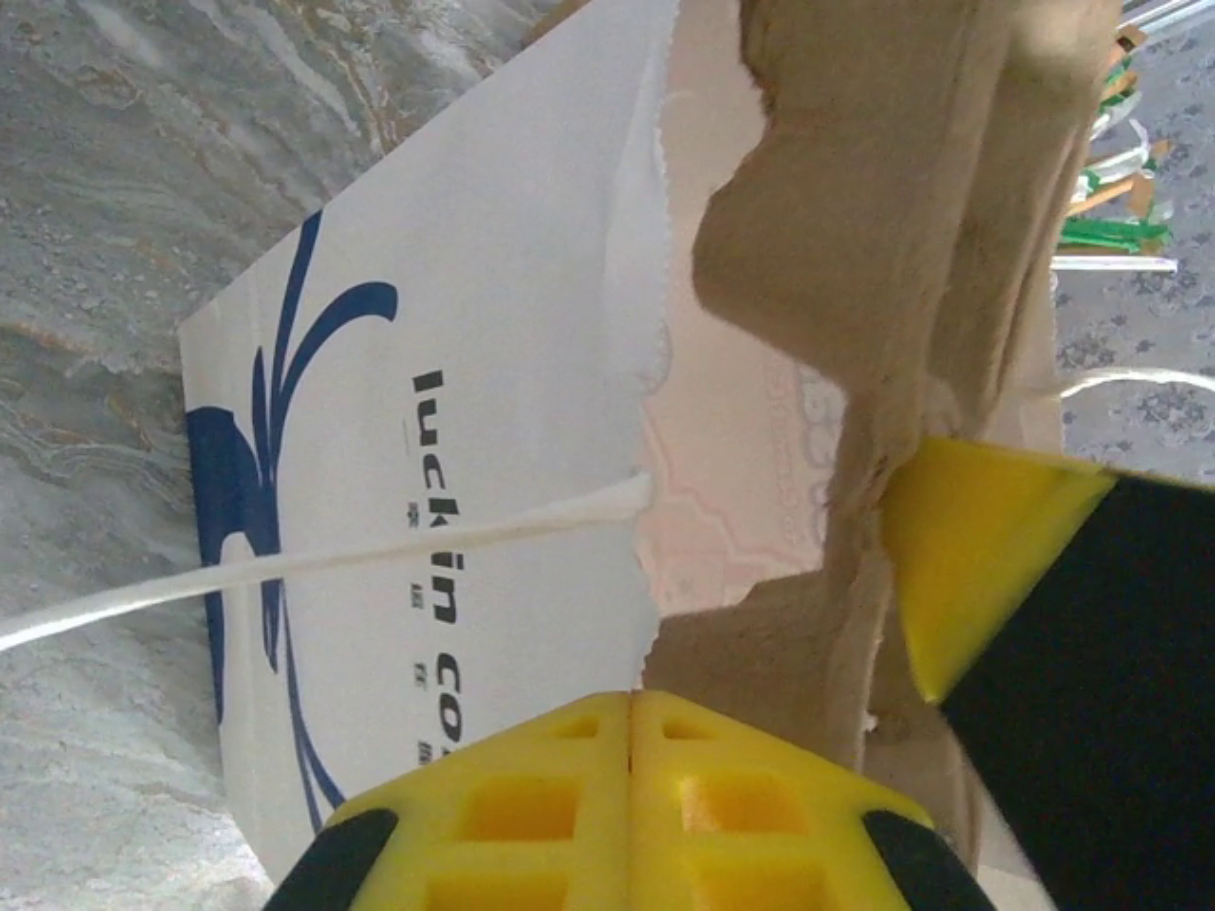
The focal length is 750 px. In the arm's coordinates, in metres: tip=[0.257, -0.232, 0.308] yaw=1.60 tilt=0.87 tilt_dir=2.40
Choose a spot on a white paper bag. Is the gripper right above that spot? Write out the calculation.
White paper bag: pixel (431, 359)
Where the gripper would land: (429, 678)
Offset right in the image: about -0.002 m
Offset up in the image: about 0.059 m
Image right, in the arm's axes = (cos(yaw), sin(yaw)) = (cos(1.60), sin(1.60)) = (-0.029, 1.000)
Image up, in the arm's axes = (-sin(yaw), cos(yaw)) = (-1.000, -0.029)
Move = offset right * image right + offset up * image up = -0.002 * (-0.029, 1.000) + 0.059 * (-1.000, -0.029) = (-0.059, -0.004) m
Goal = tip + move = (0.257, -0.232) + (-0.059, -0.004) = (0.198, -0.236) m
Distance to move = sqrt((-0.059)^2 + (-0.004)^2) = 0.059 m
Lined up (within 0.02 m)? 0.059 >= 0.02, so no
